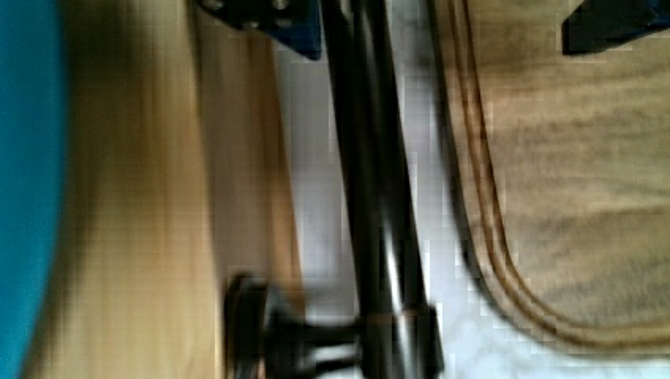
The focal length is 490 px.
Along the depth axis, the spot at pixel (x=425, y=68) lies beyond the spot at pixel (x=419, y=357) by 10 cm.
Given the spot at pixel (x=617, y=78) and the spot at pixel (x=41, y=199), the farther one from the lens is the spot at pixel (x=617, y=78).
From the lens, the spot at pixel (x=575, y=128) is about 22 cm away.
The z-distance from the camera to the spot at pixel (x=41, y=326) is 11 cm.
